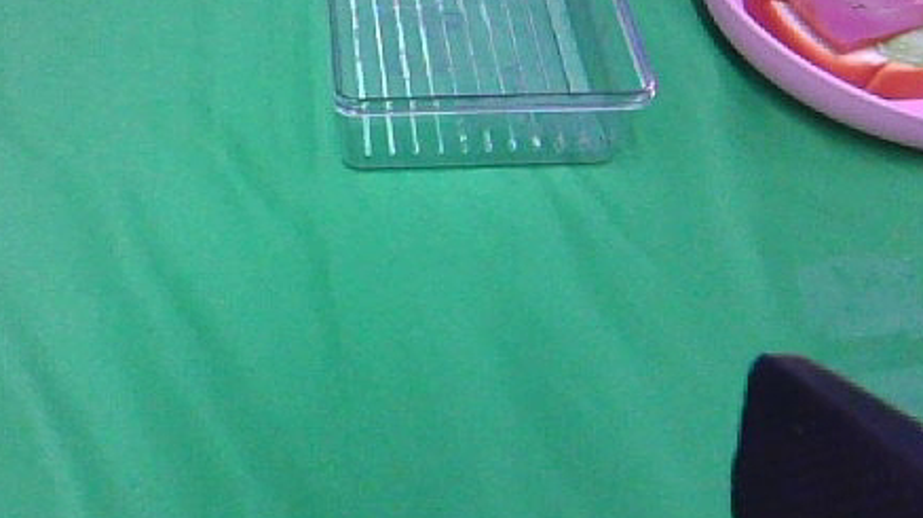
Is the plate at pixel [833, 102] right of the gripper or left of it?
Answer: right
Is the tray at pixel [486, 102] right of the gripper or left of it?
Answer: right
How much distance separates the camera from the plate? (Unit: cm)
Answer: 46.6
